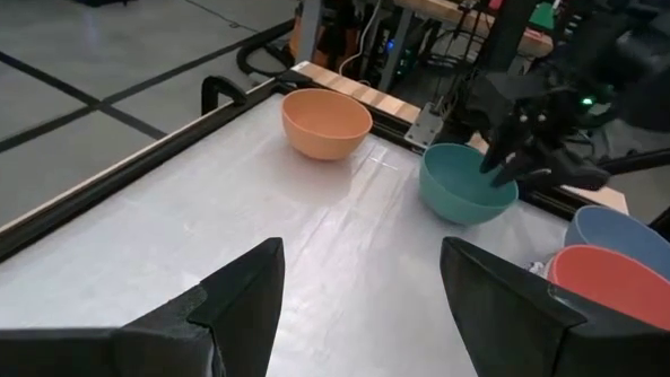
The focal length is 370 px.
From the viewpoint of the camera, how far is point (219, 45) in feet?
10.35

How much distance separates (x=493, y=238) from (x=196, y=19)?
369.8 centimetres

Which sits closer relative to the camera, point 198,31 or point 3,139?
point 3,139

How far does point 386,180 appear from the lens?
669 millimetres

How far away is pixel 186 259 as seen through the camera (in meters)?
0.45

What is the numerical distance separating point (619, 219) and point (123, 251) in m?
0.73

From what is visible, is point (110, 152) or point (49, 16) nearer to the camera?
point (110, 152)

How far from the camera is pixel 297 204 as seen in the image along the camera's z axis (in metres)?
0.57

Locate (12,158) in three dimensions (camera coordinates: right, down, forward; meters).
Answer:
(-1.479, -0.137, 1.634)

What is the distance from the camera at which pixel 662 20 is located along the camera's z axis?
0.32m

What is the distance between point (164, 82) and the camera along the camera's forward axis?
8.035ft

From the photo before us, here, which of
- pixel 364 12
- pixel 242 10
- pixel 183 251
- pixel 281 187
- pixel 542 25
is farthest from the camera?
pixel 242 10

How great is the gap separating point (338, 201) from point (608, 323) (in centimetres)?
53.8

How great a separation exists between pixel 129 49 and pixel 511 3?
2917 millimetres

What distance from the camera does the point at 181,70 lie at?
264.6 centimetres

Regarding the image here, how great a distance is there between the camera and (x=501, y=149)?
0.41 m

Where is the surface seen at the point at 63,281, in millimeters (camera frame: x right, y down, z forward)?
(-295, 101, 387)

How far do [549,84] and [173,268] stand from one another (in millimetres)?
469

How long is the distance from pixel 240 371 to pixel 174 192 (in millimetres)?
507

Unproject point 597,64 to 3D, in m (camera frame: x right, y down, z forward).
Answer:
(0.241, -0.114, 0.337)

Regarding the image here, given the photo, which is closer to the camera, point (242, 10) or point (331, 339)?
point (331, 339)

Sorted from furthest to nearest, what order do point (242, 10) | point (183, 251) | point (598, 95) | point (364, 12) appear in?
point (242, 10)
point (364, 12)
point (183, 251)
point (598, 95)

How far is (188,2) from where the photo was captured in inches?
148.54
